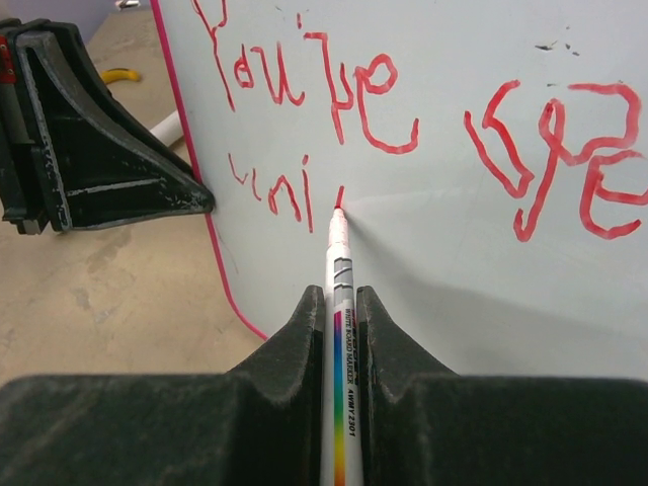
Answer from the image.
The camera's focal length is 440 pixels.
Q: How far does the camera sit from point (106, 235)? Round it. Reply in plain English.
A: Judging by eye, point (106, 235) is 49cm from the camera.
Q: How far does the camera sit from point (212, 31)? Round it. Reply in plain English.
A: Judging by eye, point (212, 31) is 21cm from the camera.
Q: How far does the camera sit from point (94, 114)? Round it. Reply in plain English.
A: Judging by eye, point (94, 114) is 24cm from the camera.
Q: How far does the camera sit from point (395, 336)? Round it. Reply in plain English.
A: Judging by eye, point (395, 336) is 10cm from the camera.
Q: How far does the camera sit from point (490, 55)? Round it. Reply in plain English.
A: Judging by eye, point (490, 55) is 12cm from the camera.
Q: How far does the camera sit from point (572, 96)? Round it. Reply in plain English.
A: Judging by eye, point (572, 96) is 11cm from the camera.
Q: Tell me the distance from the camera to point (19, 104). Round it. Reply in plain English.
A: Seen from the camera, point (19, 104) lies at a depth of 22cm.
